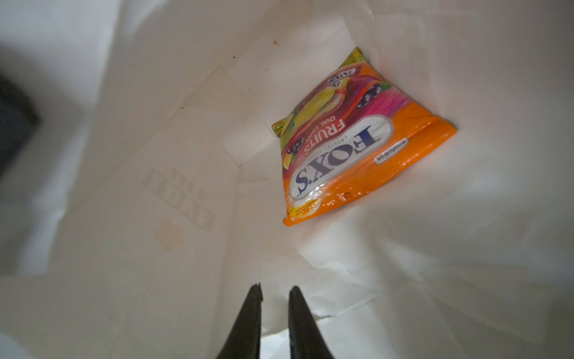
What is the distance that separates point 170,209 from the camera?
182mm

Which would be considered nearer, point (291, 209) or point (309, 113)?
point (291, 209)

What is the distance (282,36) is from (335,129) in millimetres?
118

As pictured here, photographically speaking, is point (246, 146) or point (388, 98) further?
point (246, 146)

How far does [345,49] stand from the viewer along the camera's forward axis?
213mm

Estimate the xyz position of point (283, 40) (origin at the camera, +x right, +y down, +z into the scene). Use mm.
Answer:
(9, -139, 214)

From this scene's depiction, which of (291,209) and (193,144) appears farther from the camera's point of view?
(193,144)

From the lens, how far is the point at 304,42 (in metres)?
0.216

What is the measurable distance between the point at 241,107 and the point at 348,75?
132 millimetres

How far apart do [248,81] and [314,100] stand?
0.086m

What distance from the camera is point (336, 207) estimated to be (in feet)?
0.519

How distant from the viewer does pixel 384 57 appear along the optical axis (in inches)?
6.44

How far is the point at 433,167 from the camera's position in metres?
0.123

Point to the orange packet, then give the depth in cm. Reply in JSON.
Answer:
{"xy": [350, 146], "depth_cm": 15.3}

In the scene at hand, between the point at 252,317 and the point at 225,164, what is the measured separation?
8.79 inches

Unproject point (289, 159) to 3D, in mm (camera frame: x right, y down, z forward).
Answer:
(14, -19, 202)

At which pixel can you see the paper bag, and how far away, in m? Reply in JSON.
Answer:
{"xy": [180, 192], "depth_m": 0.197}

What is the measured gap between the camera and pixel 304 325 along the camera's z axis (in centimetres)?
6.6

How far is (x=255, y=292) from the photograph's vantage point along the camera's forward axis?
0.084m
